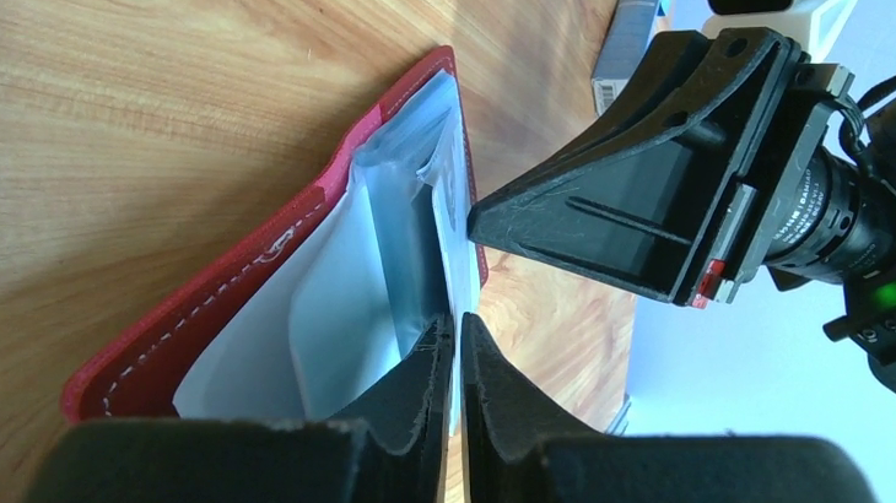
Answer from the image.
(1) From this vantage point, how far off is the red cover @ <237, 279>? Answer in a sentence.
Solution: The red cover @ <237, 279> lies at roughly 10.8 cm from the camera.
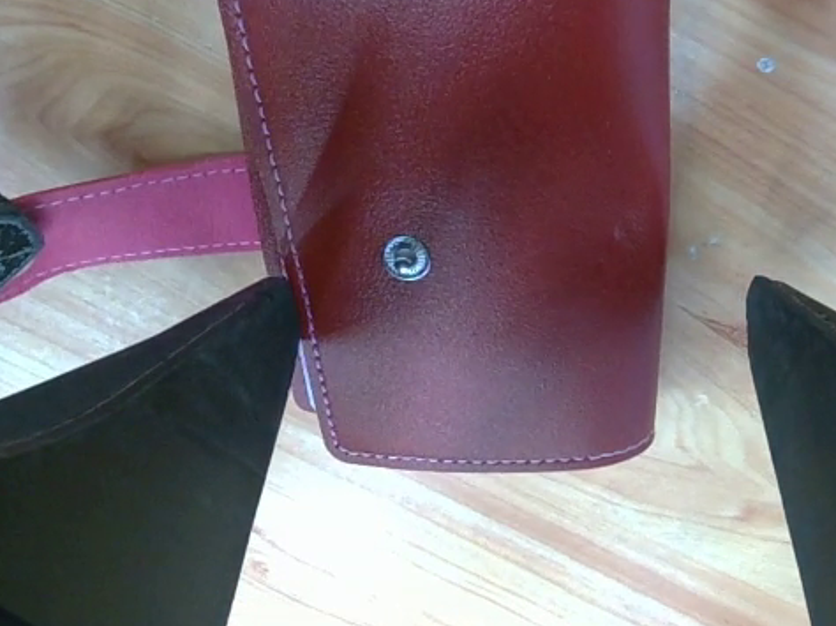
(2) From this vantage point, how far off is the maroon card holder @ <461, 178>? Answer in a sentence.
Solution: The maroon card holder lies at roughly 12.6 cm from the camera.
